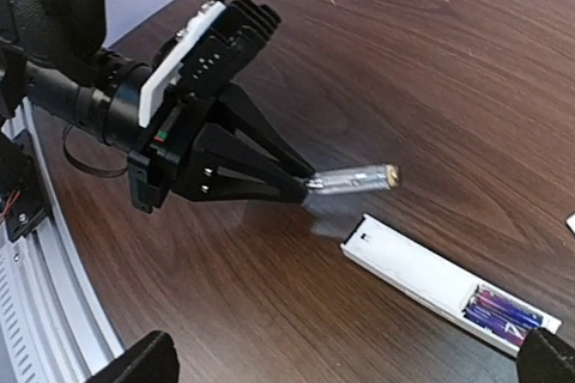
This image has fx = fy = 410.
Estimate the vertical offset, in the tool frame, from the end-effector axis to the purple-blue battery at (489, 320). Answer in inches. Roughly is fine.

down: 4in

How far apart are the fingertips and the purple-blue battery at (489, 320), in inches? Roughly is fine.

6in

